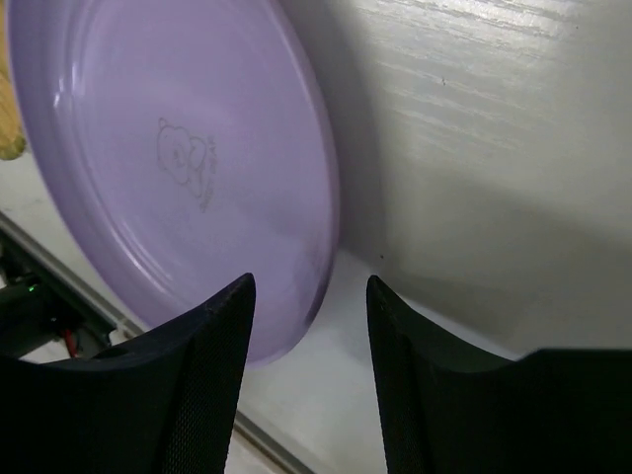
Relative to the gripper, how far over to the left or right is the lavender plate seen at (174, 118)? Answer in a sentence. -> The left/right displacement of the lavender plate seen at (174, 118) relative to the tool tip is 64 mm left.
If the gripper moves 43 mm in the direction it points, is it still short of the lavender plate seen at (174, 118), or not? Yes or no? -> Yes
